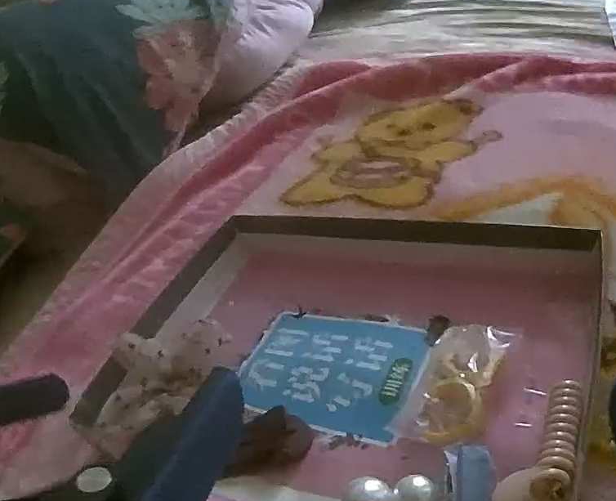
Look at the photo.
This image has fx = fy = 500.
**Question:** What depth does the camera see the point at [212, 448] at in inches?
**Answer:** Around 4.1 inches

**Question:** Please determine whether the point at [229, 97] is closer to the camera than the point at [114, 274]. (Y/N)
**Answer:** N

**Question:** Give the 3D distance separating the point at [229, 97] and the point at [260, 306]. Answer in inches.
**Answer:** Around 18.8 inches

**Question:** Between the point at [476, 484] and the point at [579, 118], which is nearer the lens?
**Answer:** The point at [476, 484]

